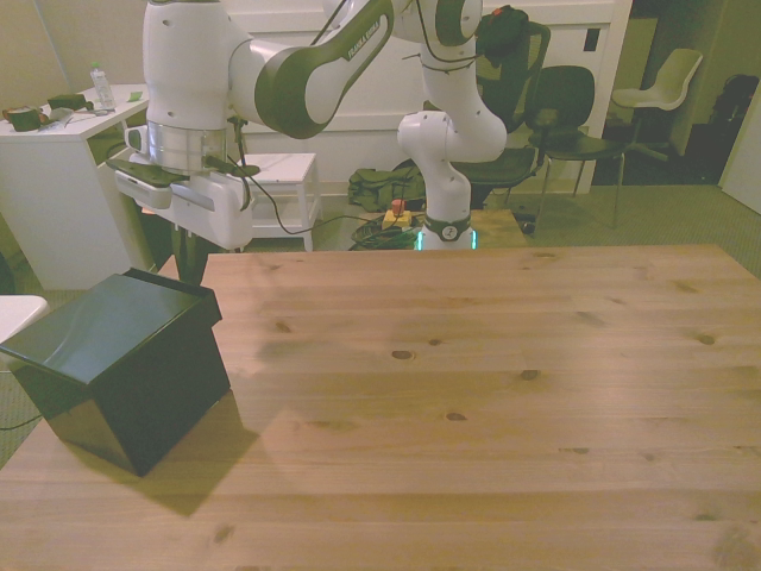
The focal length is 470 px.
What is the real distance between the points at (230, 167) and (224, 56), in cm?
11.7
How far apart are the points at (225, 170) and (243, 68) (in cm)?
11.7
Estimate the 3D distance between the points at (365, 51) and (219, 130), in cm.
20.9
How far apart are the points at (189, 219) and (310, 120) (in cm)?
18.6
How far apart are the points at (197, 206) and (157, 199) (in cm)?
8.0
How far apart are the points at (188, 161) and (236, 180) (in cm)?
5.8
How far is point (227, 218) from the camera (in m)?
0.52
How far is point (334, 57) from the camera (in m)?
0.53
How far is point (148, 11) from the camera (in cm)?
46.9
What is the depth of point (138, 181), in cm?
59.5
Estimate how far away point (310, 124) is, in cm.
52.9
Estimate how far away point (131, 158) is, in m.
0.58
